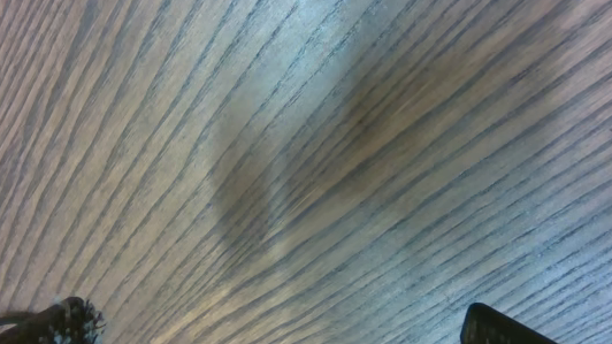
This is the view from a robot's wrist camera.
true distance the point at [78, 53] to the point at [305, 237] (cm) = 12.4
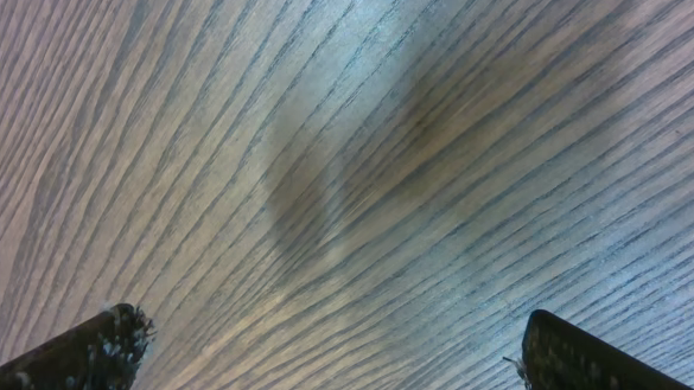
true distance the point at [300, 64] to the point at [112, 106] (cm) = 9.0
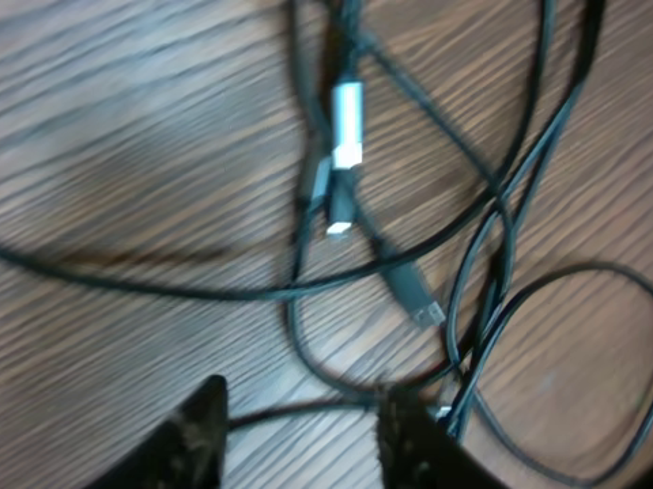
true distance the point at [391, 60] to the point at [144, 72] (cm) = 9.2
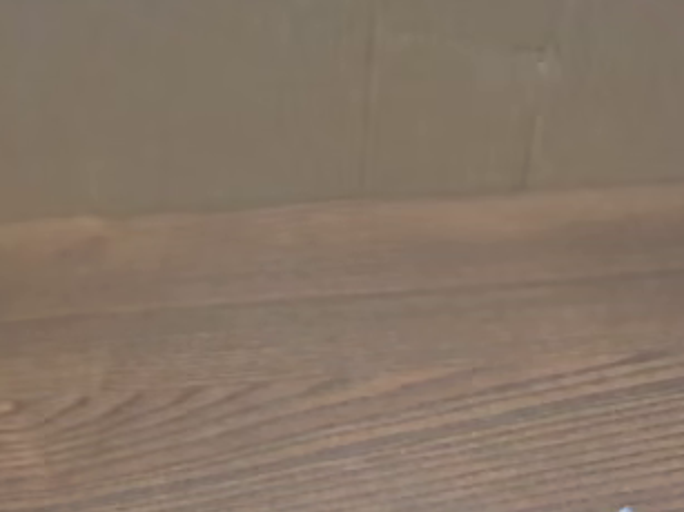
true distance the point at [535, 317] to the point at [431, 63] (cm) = 23.7
